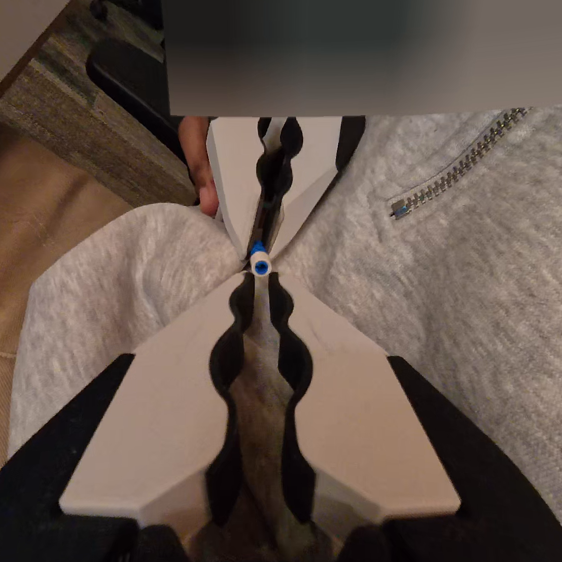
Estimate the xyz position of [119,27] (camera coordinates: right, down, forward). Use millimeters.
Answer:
(-701, -1080, 1855)

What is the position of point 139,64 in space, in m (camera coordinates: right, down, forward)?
(-0.113, -0.169, 0.338)

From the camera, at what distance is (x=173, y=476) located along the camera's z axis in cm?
6.5

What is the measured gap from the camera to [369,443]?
7.3 centimetres

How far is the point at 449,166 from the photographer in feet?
0.505

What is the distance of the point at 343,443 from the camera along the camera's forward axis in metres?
0.072

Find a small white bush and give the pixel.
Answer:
(260, 267)

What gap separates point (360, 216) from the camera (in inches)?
6.78

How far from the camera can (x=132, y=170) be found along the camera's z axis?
4.449 ft

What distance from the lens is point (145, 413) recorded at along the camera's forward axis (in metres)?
0.077

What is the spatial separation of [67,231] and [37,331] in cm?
12.1

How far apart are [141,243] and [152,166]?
1384 mm

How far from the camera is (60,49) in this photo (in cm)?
141.8

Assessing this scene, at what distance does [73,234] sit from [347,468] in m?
0.239
